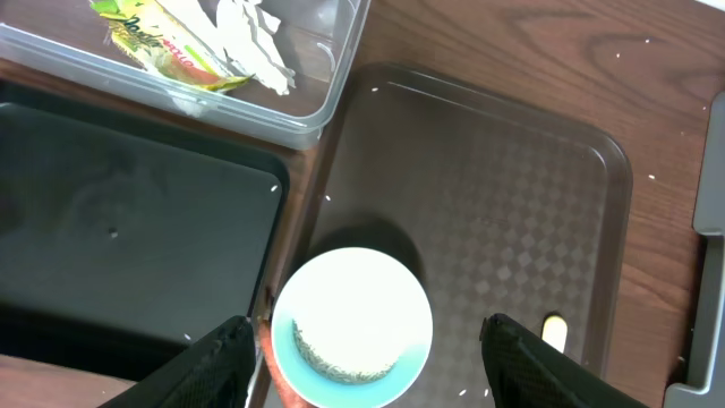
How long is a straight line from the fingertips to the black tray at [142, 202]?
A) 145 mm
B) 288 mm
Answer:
B
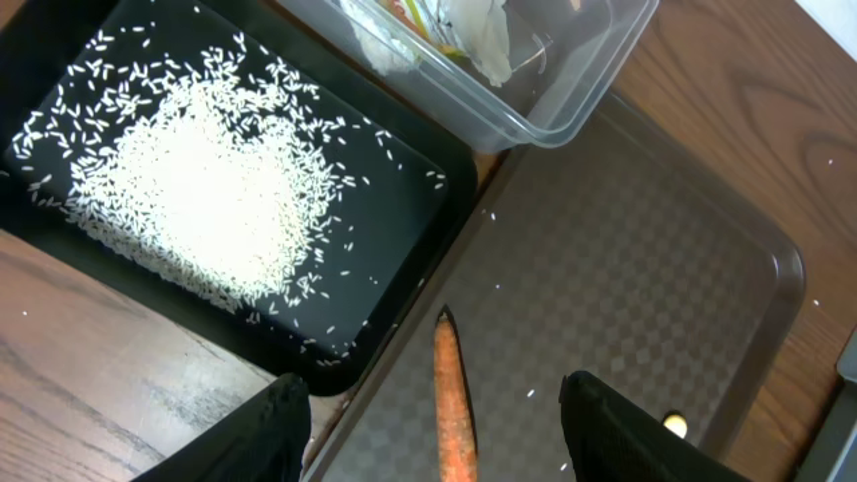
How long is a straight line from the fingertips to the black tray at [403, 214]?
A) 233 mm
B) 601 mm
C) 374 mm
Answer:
A
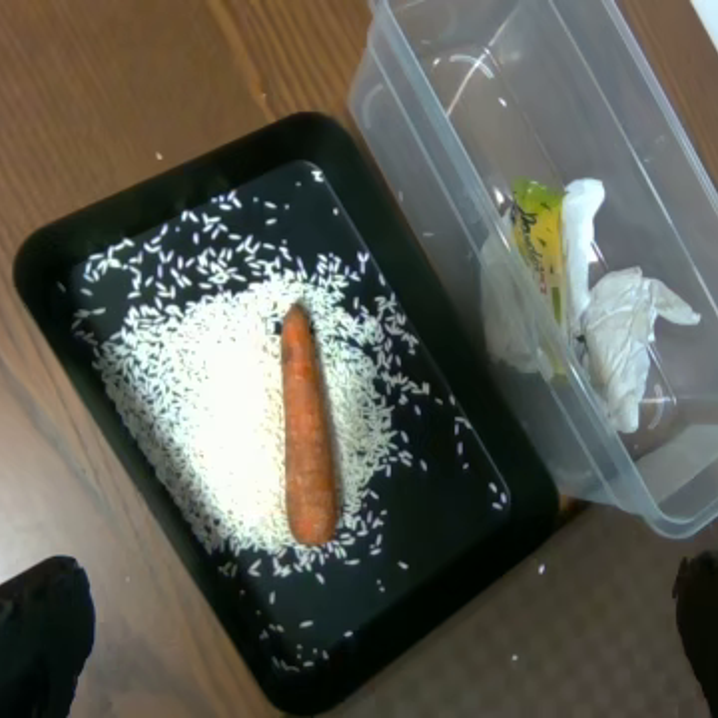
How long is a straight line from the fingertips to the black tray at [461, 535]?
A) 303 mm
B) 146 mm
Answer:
A
